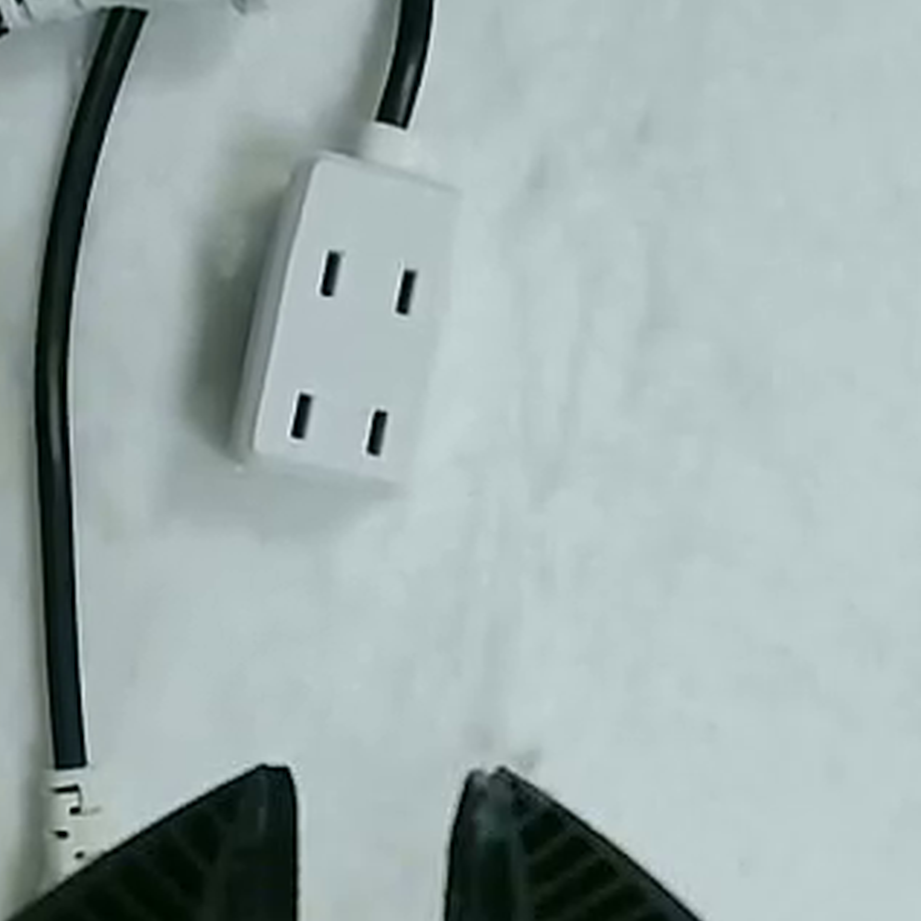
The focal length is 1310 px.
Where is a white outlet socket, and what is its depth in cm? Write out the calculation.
Position in the image: (341, 312)
Opposite edges: (319, 471), (380, 164)
Apparent size = √((380 - 319)² + (471 - 164)²) = 313 px
Actual size ≈ 4.7 cm
Depth = focal length · actual size / apparent size = 1310 · 4.7 / 313 = 19.7 cm
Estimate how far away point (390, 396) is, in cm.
19.9
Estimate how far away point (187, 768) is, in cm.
22.3
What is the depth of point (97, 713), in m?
0.219
